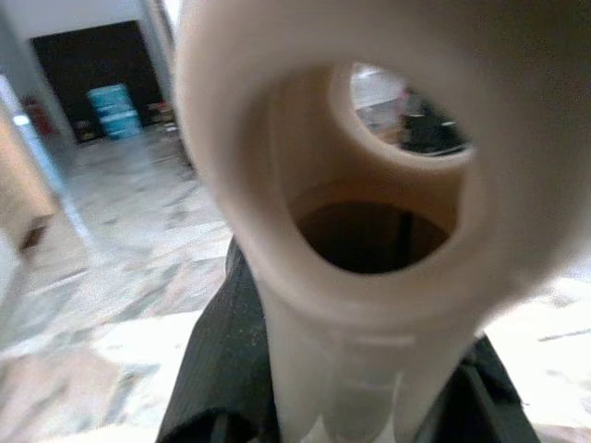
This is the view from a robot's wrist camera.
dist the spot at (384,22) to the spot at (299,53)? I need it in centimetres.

That's roughly 1.1 cm.

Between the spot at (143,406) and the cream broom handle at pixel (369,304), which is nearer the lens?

The cream broom handle at pixel (369,304).

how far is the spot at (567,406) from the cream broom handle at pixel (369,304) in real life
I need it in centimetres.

About 103.5 cm, straight-line.

